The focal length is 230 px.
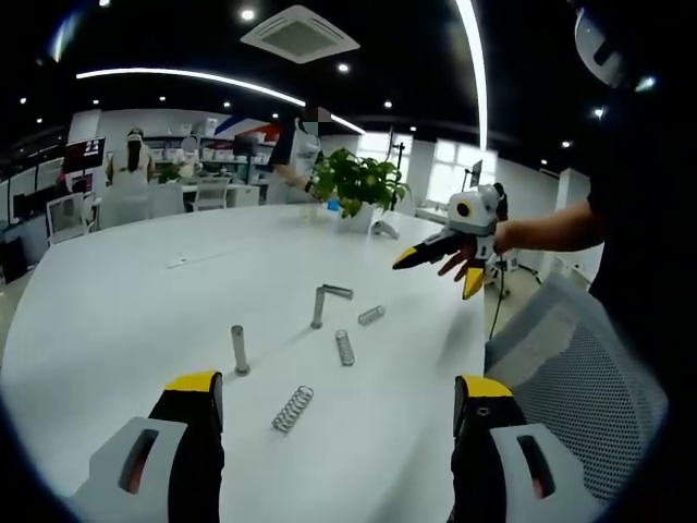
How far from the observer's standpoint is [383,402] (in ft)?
0.66

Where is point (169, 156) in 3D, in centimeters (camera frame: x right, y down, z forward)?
(-343.6, -222.6, 312.7)

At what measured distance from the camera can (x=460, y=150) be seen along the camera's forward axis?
13.423ft

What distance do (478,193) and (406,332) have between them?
0.24 meters

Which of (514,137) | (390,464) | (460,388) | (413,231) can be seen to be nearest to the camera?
(460,388)

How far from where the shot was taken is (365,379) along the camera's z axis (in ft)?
0.75

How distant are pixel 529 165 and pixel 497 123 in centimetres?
127.0

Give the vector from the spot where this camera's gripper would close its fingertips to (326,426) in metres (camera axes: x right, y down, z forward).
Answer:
(-0.020, 0.078, 0.052)

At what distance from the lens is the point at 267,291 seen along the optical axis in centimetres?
37.5

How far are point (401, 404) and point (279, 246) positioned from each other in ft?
1.67

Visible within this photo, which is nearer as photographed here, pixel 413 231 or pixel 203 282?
pixel 203 282

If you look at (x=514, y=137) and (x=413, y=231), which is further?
(x=514, y=137)

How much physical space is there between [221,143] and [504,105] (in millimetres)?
5501

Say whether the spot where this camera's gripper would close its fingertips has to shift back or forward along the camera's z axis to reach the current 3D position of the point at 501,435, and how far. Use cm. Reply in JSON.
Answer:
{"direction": "back", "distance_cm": 6.6}

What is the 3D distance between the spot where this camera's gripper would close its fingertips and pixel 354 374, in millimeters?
132

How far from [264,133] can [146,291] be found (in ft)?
18.64

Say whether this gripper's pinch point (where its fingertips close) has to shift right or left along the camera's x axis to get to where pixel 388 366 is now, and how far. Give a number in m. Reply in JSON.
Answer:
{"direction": "right", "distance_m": 0.048}

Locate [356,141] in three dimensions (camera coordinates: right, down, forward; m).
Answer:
(0.303, -3.284, 5.228)

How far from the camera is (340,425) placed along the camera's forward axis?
0.17 meters

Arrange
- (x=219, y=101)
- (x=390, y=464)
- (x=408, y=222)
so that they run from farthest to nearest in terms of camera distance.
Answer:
(x=219, y=101) > (x=408, y=222) > (x=390, y=464)

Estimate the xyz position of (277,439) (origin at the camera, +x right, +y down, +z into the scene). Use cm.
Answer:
(-5.5, 13.9, 14.6)

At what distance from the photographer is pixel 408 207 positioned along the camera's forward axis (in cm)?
425.9

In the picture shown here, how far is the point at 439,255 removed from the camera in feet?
1.20

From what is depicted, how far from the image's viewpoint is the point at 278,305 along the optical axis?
0.34m

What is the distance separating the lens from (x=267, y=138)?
468.4cm

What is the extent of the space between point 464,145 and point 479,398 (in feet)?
17.99

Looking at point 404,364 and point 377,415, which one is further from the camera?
point 404,364
